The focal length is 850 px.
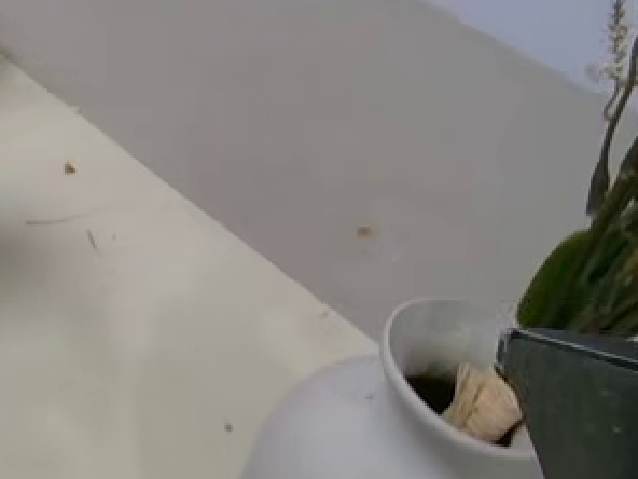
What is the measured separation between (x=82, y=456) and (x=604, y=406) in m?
0.251

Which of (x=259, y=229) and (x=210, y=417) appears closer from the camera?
(x=210, y=417)

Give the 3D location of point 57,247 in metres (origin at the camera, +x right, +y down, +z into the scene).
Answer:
(-0.121, 0.003, 0.382)

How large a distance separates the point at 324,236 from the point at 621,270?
288 mm

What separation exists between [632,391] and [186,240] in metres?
0.351

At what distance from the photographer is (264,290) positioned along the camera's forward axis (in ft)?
1.354

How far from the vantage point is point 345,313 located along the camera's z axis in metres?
0.421

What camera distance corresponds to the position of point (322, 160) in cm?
52.3

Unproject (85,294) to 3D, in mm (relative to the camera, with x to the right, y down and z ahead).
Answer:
(-103, 24, 366)

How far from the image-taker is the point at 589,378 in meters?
0.091

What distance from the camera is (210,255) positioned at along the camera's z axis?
0.418 meters

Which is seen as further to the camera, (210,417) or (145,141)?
(145,141)

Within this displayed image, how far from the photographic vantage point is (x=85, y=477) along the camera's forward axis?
296 mm

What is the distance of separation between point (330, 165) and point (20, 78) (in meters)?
0.191

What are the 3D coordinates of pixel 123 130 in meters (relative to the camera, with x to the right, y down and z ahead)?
(-0.111, -0.062, 0.476)

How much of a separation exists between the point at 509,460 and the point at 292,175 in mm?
329

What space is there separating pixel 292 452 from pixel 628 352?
0.133m

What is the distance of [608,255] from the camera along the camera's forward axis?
0.598ft

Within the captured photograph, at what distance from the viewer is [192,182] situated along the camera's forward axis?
46.2 cm

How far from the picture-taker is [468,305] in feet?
0.707
